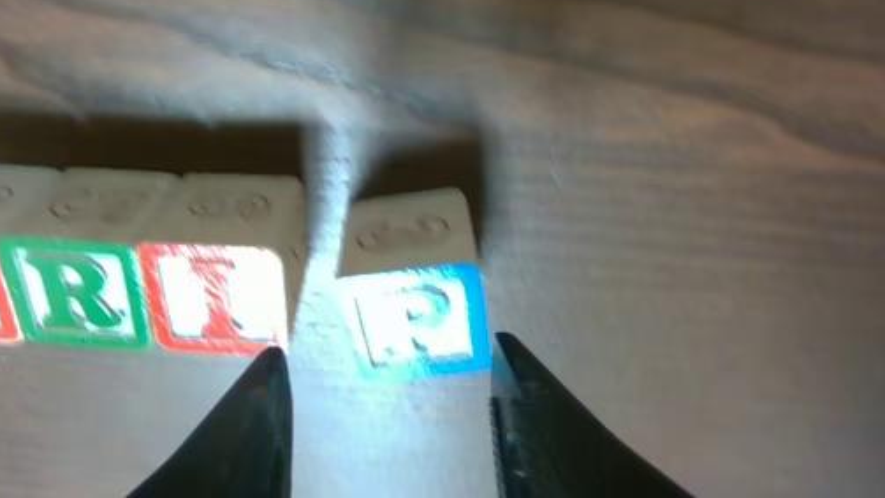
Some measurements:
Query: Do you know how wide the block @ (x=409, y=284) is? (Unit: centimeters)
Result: 2.8 centimeters
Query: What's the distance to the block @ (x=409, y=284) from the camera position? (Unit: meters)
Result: 0.117 meters
